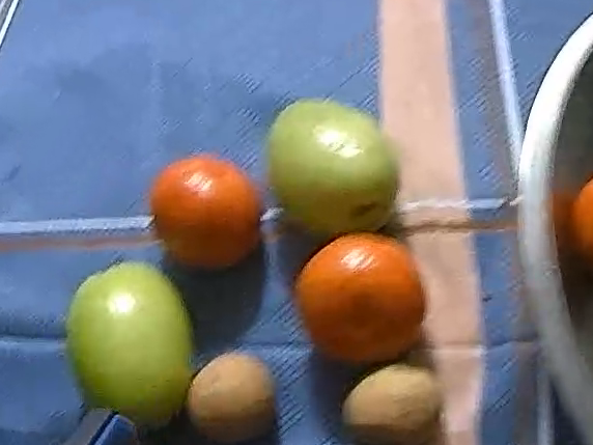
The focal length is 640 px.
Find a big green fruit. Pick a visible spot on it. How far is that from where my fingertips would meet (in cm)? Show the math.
Where the fingertips would meet: pixel (387, 415), depth ≈ 12.9 cm
Big green fruit: pixel (331, 165), depth ≈ 18.0 cm
Forward = object depth - fingertip depth = 18.0 - 12.9 = 5.1 cm
Right of the fingertips ≈ -1.6 cm
Down from the fingertips ≈ -5.8 cm
Straight-line distance = √(forward² + right² + down²) = √(5.1² + (-1.6)² + (-5.8)²) = 7.9 cm
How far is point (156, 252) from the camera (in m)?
0.209
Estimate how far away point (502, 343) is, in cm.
18.6
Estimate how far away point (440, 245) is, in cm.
20.0
